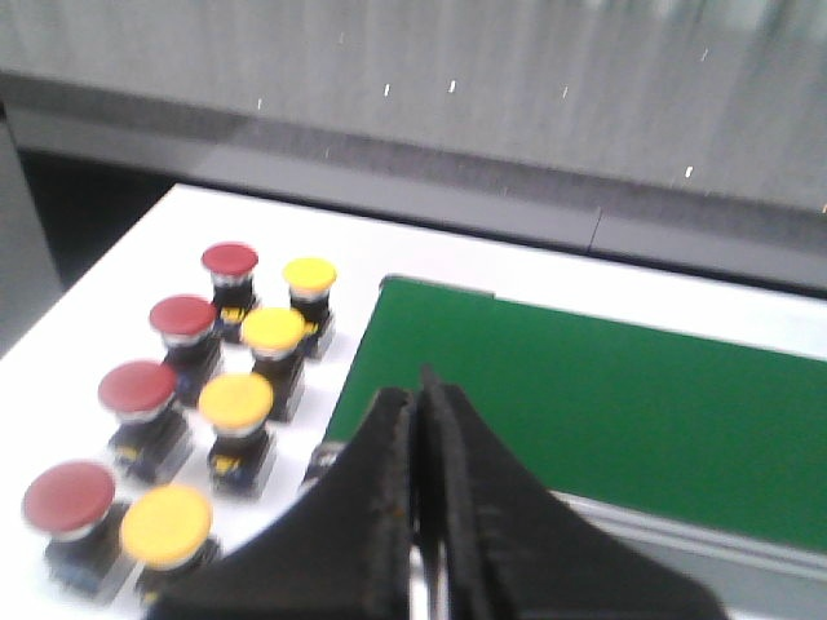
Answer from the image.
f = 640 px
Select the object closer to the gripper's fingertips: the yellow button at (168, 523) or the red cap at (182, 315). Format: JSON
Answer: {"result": "yellow button"}
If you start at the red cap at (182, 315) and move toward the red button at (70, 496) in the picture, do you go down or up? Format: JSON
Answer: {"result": "down"}
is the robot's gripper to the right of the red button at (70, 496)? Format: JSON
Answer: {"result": true}
